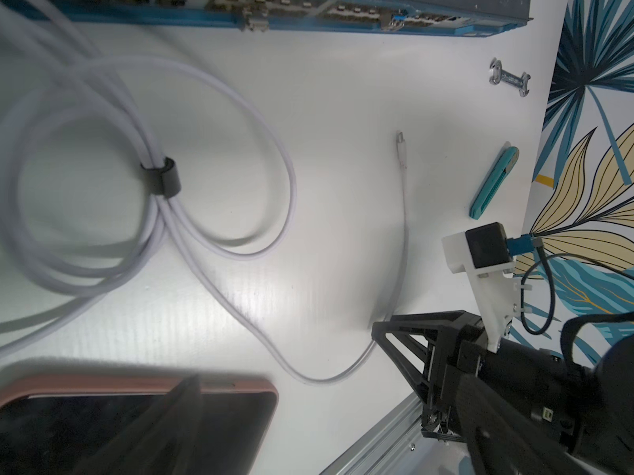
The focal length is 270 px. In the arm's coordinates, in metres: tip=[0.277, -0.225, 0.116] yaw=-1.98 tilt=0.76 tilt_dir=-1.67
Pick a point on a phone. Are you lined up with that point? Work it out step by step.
Phone: at (72, 432)
Spot straight below the gripper: (221, 290)
Gap right in the picture: about -0.077 m
Gap up in the picture: about -0.044 m
Picture right, in the arm's axes = (cos(yaw), sin(yaw)) = (cos(-1.98), sin(-1.98)) = (-0.398, -0.917)
Picture up, in the arm's axes = (-sin(yaw), cos(yaw)) = (0.917, -0.398)
Move = gap right * picture right + gap up * picture up = -0.077 * (-0.398, -0.917) + (-0.044) * (0.917, -0.398) = (-0.010, 0.088) m
Target = tip + move = (0.277, -0.225) + (-0.010, 0.088) = (0.267, -0.137) m
Length of the move = sqrt((-0.010)^2 + 0.088^2) = 0.089 m
Lined up (within 0.02 m)? 0.089 >= 0.02, so no
